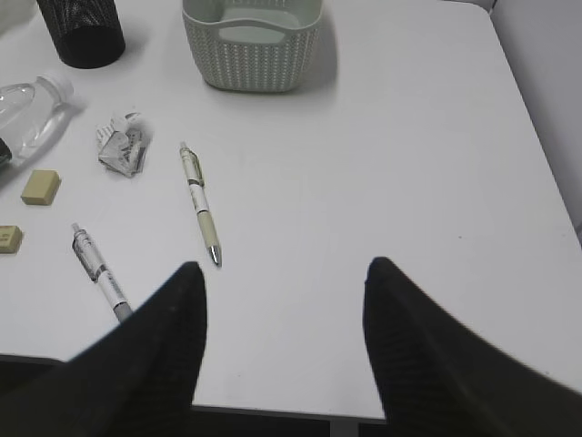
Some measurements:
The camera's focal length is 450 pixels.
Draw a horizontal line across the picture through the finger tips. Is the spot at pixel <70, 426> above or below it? below
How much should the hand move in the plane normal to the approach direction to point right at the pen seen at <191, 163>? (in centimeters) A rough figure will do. left by 9 / down by 7
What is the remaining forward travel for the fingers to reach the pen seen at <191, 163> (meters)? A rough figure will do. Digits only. 0.32
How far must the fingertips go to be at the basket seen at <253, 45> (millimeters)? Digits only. 376
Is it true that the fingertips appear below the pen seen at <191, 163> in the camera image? yes
